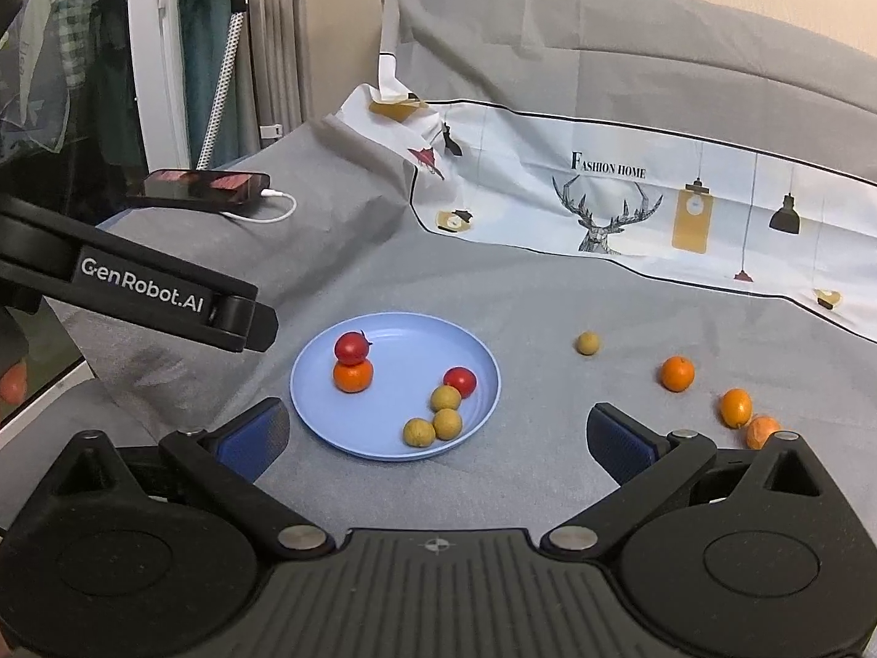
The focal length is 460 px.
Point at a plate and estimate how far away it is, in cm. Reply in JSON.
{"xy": [413, 348], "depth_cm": 48.3}
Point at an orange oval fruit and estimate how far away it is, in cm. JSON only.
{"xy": [677, 373], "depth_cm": 43.1}
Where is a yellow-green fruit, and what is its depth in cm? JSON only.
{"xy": [448, 422], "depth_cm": 37.8}
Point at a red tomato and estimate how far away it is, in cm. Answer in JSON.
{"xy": [461, 378], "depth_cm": 42.1}
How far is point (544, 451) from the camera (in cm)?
38.0
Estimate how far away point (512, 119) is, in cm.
72.1
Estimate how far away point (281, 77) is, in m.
0.980
